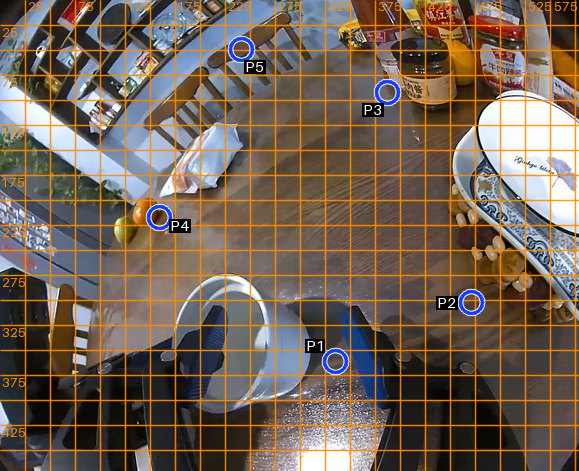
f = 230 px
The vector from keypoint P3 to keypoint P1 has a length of 29.7cm.
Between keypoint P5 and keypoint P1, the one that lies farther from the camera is keypoint P5.
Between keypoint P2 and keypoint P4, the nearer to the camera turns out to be keypoint P2.
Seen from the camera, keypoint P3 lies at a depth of 23.6cm.
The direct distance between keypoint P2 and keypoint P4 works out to 49.7cm.
